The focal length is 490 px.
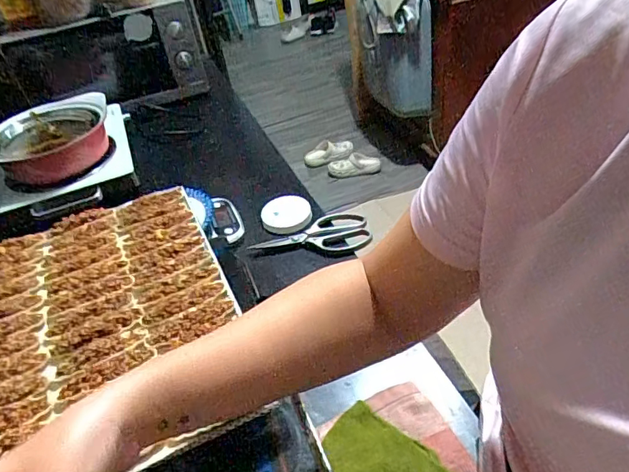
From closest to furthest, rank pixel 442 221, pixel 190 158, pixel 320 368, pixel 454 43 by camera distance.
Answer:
pixel 442 221 < pixel 320 368 < pixel 190 158 < pixel 454 43

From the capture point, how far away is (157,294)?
600 mm

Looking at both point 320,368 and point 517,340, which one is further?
point 320,368

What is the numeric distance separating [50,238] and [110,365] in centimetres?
31.1

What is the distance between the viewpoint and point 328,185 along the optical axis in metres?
2.437

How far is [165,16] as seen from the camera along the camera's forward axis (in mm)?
1258

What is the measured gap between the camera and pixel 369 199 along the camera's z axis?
2.296 meters

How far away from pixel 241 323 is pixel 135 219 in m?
0.431

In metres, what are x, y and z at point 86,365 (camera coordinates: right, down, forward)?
(-0.246, 0.140, 0.529)

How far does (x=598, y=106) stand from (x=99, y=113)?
1.132 m

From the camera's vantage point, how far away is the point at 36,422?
491mm

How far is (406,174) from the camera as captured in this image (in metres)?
2.423

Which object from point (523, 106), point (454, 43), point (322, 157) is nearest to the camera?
point (523, 106)

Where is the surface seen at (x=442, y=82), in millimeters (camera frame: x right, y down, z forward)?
(552, -662, 2120)

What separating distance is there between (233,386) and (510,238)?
206 mm

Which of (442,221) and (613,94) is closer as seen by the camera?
(613,94)

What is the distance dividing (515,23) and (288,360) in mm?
2096

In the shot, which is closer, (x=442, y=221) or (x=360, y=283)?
(x=442, y=221)

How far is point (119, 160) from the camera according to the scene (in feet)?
3.528

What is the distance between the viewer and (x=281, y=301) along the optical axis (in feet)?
1.261

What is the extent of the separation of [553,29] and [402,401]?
46.1cm

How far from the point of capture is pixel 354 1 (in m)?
2.061

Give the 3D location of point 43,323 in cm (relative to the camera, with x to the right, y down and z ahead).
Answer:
(-33.1, 10.7, 60.1)
